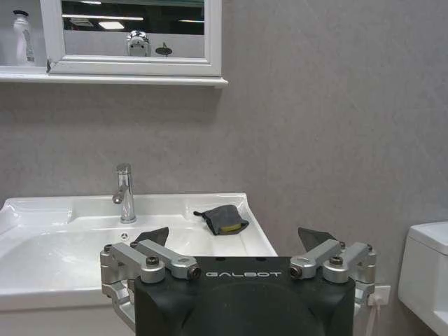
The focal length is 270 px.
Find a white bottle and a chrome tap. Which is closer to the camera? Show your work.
White bottle: pixel (22, 29), depth ~ 72.7 cm
Chrome tap: pixel (123, 169), depth ~ 82.5 cm
Depths: 72.7 < 82.5
Closer: white bottle
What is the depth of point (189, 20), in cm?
76.6
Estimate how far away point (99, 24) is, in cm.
74.6
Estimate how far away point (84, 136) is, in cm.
88.1
